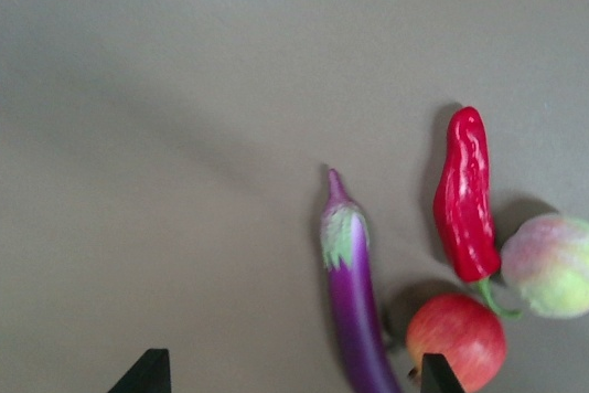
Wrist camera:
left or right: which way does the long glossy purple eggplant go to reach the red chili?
right
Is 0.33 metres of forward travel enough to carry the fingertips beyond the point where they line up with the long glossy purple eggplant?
yes
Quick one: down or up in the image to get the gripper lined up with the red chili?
up
